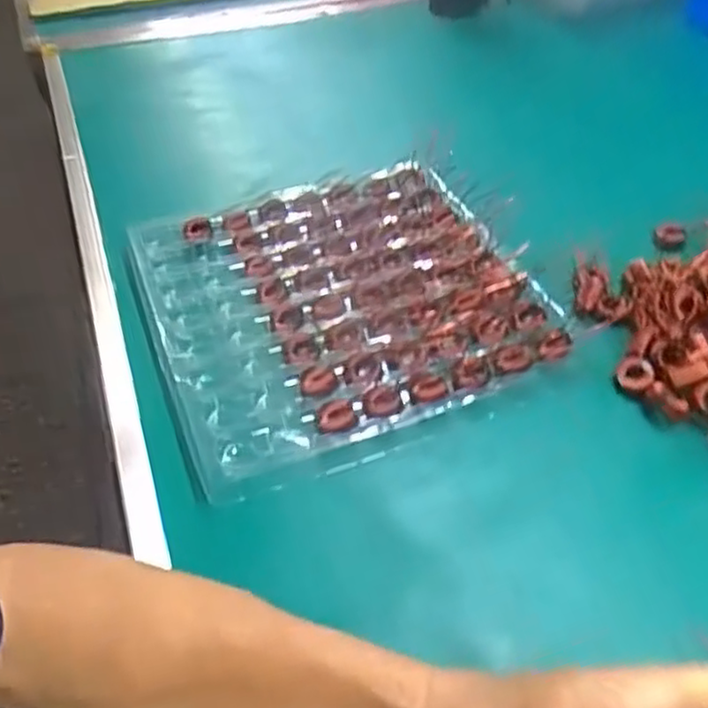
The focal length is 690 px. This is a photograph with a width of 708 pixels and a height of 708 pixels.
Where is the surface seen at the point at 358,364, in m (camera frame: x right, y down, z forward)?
(0.003, 0.007, 0.489)

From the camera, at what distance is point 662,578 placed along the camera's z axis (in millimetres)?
412

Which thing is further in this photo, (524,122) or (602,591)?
(524,122)

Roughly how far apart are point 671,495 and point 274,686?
0.284 meters

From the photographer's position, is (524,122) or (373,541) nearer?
(373,541)

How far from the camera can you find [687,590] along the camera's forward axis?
1.332 ft

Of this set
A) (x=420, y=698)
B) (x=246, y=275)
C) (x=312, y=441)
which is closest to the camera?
(x=420, y=698)

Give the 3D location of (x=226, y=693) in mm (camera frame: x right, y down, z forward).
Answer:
(-57, 152, 310)

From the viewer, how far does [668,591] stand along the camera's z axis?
40.6 centimetres

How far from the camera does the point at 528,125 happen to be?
0.932 m

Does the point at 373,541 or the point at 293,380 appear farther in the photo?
the point at 293,380

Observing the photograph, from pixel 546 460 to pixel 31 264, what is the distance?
4.549ft

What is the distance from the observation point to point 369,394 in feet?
1.526

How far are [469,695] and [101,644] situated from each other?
0.531 ft

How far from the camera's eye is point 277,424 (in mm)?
459

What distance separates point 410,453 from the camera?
453 mm

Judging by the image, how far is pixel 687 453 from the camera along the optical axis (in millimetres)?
461

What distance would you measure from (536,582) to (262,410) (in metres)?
0.201

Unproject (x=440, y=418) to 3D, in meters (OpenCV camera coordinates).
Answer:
(0.058, 0.043, 0.462)

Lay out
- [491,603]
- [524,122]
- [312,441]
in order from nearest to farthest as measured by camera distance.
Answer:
[491,603]
[312,441]
[524,122]

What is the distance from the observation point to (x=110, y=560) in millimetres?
331

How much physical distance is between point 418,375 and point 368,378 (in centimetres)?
3.5

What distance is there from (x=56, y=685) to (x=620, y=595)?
30.4cm
